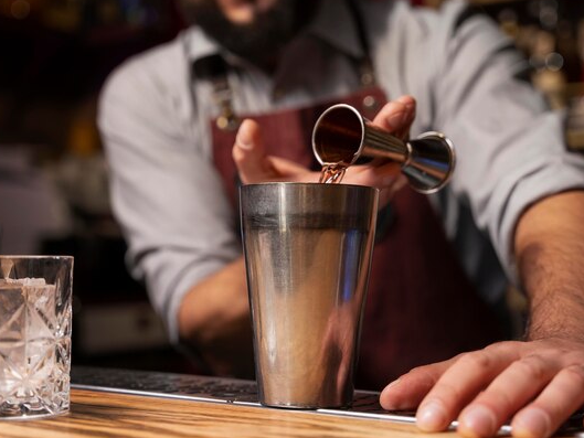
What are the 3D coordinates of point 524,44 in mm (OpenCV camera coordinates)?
(767, -575, 3104)

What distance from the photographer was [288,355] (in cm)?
73

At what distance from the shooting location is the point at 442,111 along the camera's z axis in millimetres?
1762

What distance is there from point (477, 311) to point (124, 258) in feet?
6.03

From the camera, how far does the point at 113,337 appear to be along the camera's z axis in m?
3.19

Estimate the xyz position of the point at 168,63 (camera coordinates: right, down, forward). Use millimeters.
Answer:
(-250, -314, 1905)

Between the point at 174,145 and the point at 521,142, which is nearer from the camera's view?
the point at 521,142

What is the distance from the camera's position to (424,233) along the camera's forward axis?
5.75 ft

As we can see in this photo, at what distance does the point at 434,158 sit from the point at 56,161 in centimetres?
340

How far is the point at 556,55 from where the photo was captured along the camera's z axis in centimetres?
311

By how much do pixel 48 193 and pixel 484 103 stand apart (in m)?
2.37

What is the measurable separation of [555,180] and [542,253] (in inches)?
5.9

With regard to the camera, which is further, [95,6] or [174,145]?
[95,6]

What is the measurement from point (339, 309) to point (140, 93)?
126 cm

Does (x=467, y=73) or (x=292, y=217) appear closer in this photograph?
(x=292, y=217)

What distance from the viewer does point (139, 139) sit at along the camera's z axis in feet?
6.18

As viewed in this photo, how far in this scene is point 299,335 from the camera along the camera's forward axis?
0.73m

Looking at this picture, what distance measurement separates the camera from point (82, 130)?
398 cm

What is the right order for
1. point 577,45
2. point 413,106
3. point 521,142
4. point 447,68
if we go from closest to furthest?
point 413,106 → point 521,142 → point 447,68 → point 577,45

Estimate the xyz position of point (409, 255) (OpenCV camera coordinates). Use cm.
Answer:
(22, 7, 176)

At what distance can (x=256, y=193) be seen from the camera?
0.74 metres

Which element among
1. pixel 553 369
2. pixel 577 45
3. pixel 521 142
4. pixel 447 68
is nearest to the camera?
pixel 553 369

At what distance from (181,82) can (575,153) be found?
809 millimetres
